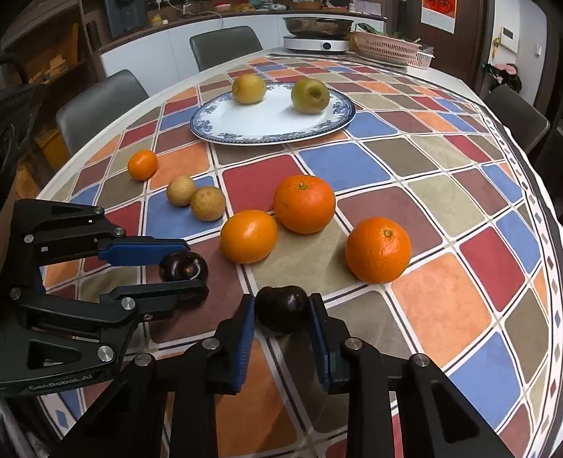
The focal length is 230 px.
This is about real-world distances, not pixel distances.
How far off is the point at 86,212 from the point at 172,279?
3.05 inches

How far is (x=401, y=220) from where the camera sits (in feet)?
0.534

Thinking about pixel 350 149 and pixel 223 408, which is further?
pixel 350 149

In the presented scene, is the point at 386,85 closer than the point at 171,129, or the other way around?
the point at 171,129

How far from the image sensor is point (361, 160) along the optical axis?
0.690 ft

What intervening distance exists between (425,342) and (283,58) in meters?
0.766

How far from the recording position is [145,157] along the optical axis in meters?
0.203

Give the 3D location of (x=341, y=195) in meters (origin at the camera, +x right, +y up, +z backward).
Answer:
(0.048, 0.027, -0.181)

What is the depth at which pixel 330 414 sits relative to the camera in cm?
8.8

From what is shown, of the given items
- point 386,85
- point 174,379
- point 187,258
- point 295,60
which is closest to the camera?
point 174,379

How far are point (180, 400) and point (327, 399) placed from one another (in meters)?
0.081

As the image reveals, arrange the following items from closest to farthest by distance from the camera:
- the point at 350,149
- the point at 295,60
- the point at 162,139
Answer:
the point at 350,149 < the point at 162,139 < the point at 295,60

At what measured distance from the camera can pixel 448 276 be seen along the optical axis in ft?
0.427

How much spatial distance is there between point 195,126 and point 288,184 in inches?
7.33

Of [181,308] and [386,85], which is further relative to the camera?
[386,85]

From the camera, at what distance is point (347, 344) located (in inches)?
2.93

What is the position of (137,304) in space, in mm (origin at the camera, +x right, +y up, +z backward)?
(-67, -35, -88)

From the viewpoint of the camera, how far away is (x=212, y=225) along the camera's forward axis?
0.169 metres

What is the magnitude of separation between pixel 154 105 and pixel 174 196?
0.371 metres

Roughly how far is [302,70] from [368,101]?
24.2 cm

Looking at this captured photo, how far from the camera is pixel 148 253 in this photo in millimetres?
123

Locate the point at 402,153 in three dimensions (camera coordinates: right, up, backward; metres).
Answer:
(0.132, 0.084, -0.219)

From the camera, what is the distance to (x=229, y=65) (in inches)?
21.96
